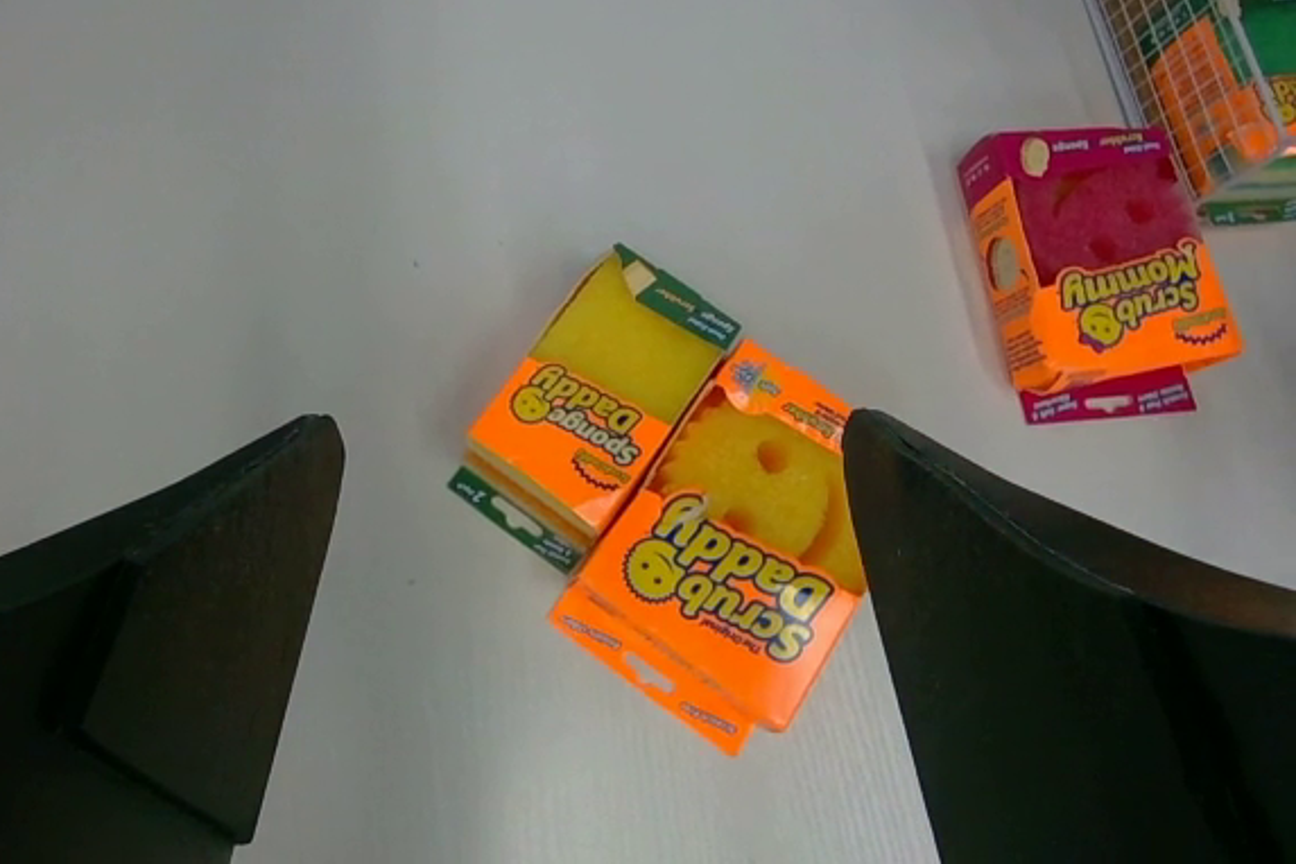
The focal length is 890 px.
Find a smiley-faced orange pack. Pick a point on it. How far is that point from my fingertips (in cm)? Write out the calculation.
Where the fingertips would meet: at (588, 436), depth ≈ 14.9 cm
Smiley-faced orange pack: at (1098, 270), depth ≈ 44.4 cm
Ahead = object depth - fingertip depth = 44.4 - 14.9 = 29.5 cm
Right of the fingertips ≈ 26.0 cm
Down from the fingertips ≈ -4.6 cm
Straight-line distance = √(ahead² + right² + down²) = √(29.5² + 26.0² + (-4.6)²) = 39.6 cm
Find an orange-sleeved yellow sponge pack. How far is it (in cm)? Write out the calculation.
Location: (564, 444)
Opposite edges: (504, 525), (681, 284)
Size in the image = √((681 - 504)² + (525 - 284)²) = 299 px
Physical size ≈ 13.7 cm
Distance from the camera = focal length · physical size / size in the image = 890 · 13.7 / 299 = 40.8 cm
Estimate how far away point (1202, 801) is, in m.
0.064
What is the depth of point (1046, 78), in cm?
53.6
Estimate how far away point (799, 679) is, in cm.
35.9
